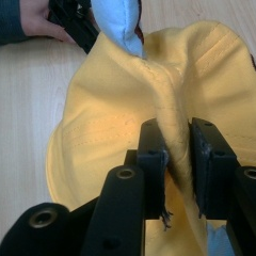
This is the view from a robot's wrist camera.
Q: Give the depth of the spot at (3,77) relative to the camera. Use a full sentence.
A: Looking through the camera, the spot at (3,77) is about 42.3cm away.
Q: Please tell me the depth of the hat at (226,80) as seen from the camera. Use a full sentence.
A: From the viewpoint of this photo, the hat at (226,80) is 13.5cm away.
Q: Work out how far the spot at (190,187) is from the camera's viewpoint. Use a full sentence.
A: From the lens, the spot at (190,187) is about 9.1cm away.
